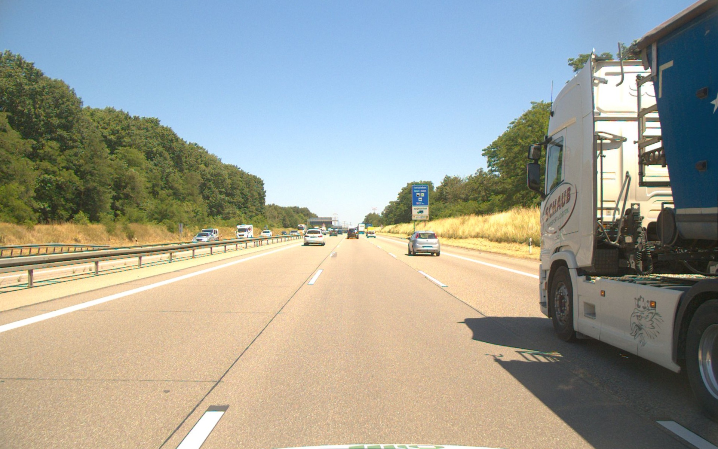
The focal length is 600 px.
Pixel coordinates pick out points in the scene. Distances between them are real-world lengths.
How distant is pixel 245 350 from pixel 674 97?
583cm

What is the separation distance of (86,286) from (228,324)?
7818mm

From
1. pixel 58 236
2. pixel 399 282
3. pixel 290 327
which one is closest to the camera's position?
pixel 290 327

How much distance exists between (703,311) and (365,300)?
8592 millimetres

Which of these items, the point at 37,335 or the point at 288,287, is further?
the point at 288,287

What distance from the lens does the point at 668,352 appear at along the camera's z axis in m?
5.77

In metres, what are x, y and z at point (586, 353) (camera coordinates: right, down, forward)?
(2.82, 1.60, 7.67)

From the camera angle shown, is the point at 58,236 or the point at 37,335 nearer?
the point at 37,335

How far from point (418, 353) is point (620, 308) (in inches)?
95.2

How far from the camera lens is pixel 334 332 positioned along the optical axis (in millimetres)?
9152

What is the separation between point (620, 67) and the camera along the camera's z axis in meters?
7.12

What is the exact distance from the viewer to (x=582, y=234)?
8.11 metres

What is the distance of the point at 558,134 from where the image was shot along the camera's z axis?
27.7 ft

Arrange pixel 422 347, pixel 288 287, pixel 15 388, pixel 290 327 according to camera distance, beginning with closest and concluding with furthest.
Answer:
pixel 15 388 < pixel 422 347 < pixel 290 327 < pixel 288 287

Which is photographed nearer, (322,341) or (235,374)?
(235,374)

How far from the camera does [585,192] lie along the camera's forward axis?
312 inches

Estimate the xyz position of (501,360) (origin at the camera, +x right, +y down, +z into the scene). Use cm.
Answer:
(162, 158, 718)

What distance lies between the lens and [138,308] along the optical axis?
1147 centimetres

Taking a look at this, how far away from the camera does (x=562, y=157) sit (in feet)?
27.9

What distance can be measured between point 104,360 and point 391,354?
11.2ft

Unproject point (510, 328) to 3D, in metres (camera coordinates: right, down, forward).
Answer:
(2.29, 1.61, 9.51)

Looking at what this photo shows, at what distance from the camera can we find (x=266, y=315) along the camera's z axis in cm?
1072

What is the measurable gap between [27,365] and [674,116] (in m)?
7.68
